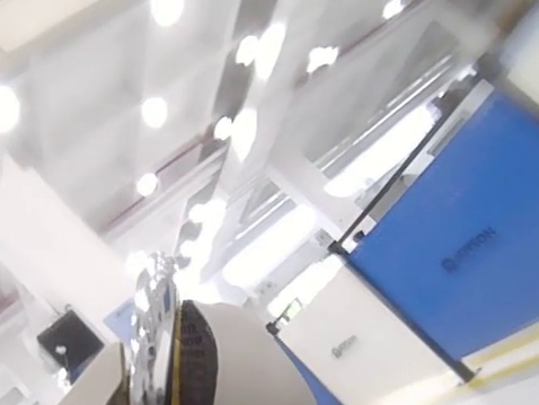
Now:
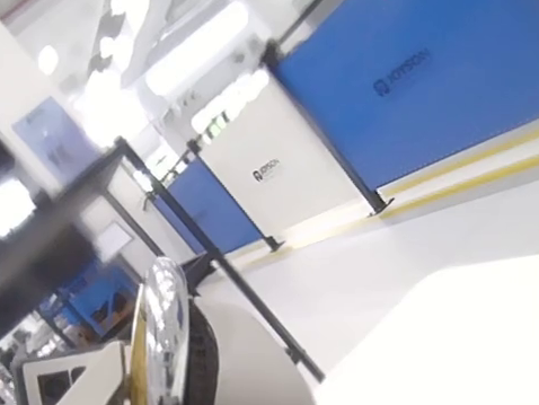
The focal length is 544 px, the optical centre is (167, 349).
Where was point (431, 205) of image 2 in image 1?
[523, 372]
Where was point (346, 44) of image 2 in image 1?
[410, 230]
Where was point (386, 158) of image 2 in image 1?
[466, 329]
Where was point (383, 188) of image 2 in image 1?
[469, 358]
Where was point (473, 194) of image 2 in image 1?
out of view
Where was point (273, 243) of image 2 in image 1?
out of view
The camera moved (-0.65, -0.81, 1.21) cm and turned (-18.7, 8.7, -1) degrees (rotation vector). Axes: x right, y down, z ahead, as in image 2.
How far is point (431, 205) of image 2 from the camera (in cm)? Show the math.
Same point in image 1: (523, 372)
Lens distortion: too large to triangulate
Depth by eye ≈ 290.2 cm
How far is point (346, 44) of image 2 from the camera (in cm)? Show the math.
Same point in image 1: (410, 230)
Lens distortion: too large to triangulate
Depth by eye ≈ 267.2 cm
